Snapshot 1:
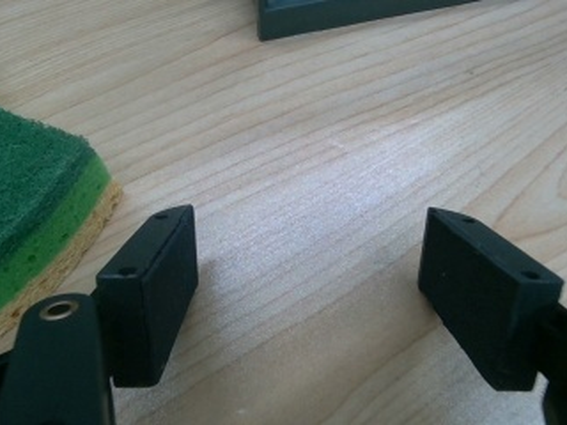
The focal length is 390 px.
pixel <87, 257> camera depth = 0.110 m
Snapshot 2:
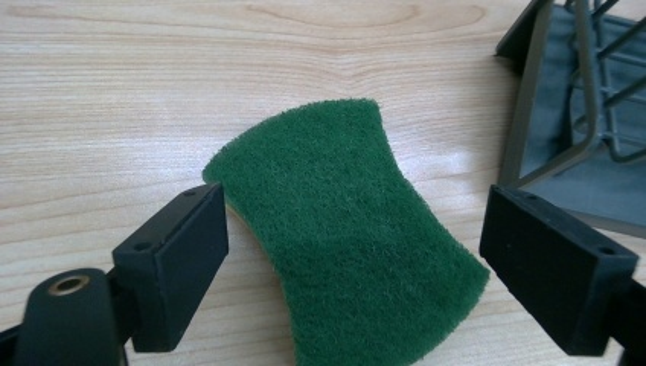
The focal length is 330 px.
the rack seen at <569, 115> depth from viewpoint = 0.144 m
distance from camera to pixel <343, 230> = 0.119 m
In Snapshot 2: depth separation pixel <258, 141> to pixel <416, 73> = 0.048 m
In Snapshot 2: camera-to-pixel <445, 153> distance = 0.164 m
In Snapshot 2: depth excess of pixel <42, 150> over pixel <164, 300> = 0.078 m
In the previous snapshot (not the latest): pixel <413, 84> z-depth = 0.149 m
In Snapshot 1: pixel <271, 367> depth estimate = 0.098 m
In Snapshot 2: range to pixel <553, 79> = 0.145 m
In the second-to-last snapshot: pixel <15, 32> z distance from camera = 0.157 m
